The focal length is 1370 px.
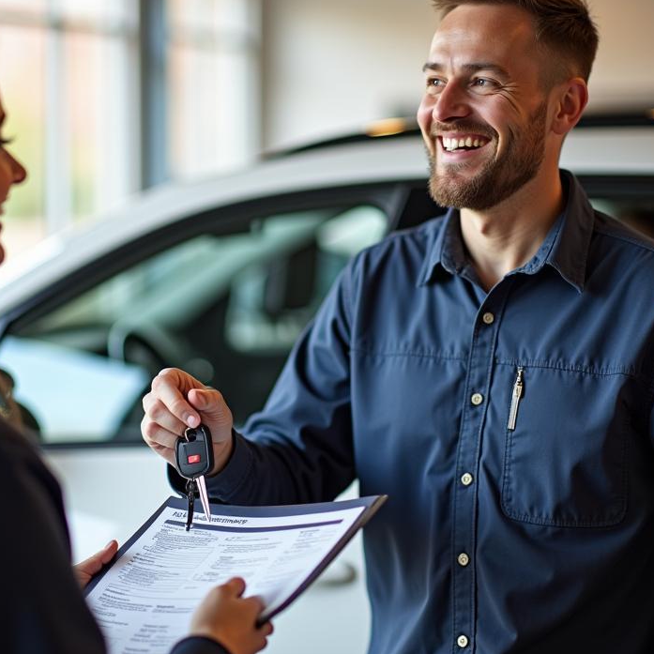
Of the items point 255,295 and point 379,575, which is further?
point 255,295

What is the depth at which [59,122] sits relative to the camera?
35.7 feet

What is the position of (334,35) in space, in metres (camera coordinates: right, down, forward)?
(0.08, -3.00, 14.03)

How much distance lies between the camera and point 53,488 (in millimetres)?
1208

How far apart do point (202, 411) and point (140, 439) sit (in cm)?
97

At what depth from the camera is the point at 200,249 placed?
3927 mm

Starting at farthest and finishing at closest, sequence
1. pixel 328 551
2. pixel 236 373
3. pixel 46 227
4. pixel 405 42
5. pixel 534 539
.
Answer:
pixel 405 42 > pixel 46 227 > pixel 236 373 > pixel 534 539 > pixel 328 551

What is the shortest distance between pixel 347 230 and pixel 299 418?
1483mm

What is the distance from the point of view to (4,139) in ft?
4.57

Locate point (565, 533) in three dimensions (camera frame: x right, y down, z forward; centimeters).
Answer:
(30, 26, 174)

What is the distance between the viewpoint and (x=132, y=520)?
2670 mm

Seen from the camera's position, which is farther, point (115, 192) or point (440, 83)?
point (115, 192)

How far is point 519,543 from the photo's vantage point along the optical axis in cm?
176

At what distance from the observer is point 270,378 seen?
12.4ft

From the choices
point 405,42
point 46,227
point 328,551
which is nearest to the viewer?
point 328,551

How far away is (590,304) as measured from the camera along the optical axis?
179 cm

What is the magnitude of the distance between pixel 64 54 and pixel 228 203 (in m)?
8.39

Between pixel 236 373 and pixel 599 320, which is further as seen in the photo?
pixel 236 373

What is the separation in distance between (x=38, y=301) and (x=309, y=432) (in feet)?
3.13

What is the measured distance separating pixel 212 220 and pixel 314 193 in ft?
0.71

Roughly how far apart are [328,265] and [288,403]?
1.97 metres

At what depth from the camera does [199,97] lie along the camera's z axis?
1329 centimetres

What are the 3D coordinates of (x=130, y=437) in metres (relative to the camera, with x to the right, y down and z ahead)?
(-0.40, 0.23, 2.80)
